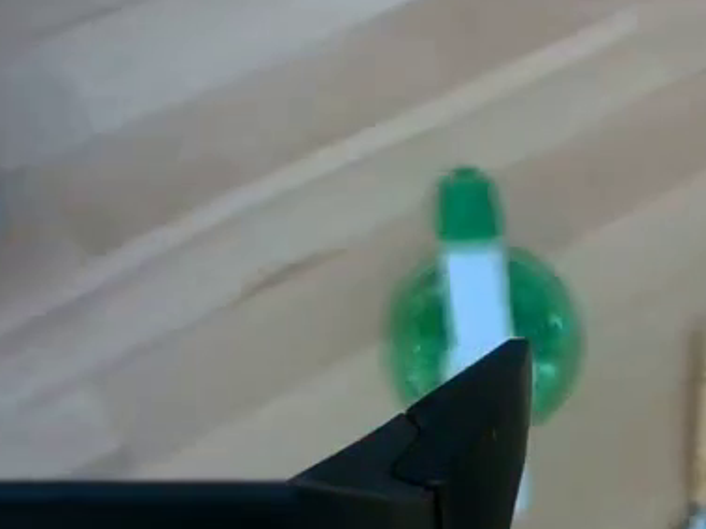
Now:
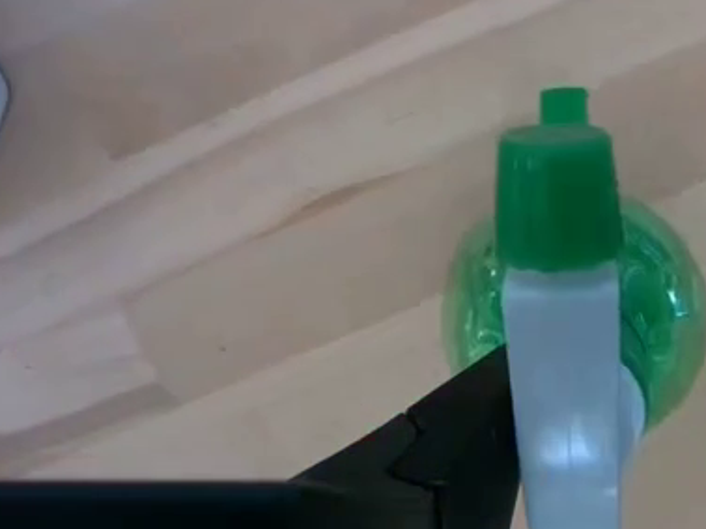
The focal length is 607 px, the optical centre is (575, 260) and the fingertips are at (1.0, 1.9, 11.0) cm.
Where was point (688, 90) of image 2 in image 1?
[561, 174]
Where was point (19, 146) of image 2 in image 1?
[1, 251]
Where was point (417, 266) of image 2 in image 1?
[356, 322]
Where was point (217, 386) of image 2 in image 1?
[180, 445]
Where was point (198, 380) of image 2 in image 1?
[162, 442]
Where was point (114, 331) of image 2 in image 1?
[82, 409]
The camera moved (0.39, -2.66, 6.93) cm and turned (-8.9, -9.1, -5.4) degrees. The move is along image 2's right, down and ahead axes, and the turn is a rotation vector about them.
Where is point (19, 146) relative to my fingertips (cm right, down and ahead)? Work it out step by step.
Same point in image 1: (1, 251)
Lens distortion: small
Without the rotation = (1, 251) rotated by (8.9, 9.1, 5.4) degrees = (159, 118)
Disparity in x = 159 - 19 = 140 px
Pixels from centre = 159 - 575 = -416 px
Depth = (focal length * move right - pixels from centre * move ahead) / disparity = (607 * 0.39 - (-416) * 6.93) / 140 = (236.73 - (-2882.88)) / 140 = 3119.61 / 140 = 22.3 cm
Right of the camera: about -20.7 cm
Down from the camera: about -4.2 cm
From the fingertips = (right, down, depth) - fingertips = (-20.7, -4.2, 22.3) - (1.0, 1.9, 11.0) = (-21.7, -6.1, 11.3) cm
If I closed now, would that point be between the fingertips? no
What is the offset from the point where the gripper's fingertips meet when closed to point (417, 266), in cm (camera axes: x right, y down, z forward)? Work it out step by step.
Same point in image 1: (356, 322)
Lens distortion: small
Without the rotation = (356, 322) rotated by (8.9, 9.1, 5.4) degrees = (460, 211)
Disparity in y = 211 - 266 = -55 px
Pixels from centre = 211 - 260 = -49 px
Depth = (focal length * move down - pixels from centre * move ahead) / disparity = (607 * (-2.66) - (-49) * 6.93) / (-55) = (-1614.62 - (-339.57)) / (-55) = -1275.05 / (-55) = 23.2 cm
Right of the camera = (x - centre x) * depth / focal length = (417 - 575) * 23.2 / 607 = -6.0 cm
Down from the camera = (y - centre y) * depth / focal length = (266 - 260) * 23.2 / 607 = 0.2 cm
From the fingertips = (right, down, depth) - fingertips = (-6.0, 0.2, 23.2) - (1.0, 1.9, 11.0) = (-7.0, -1.7, 12.2) cm
If I closed now, would that point be between the fingertips? no
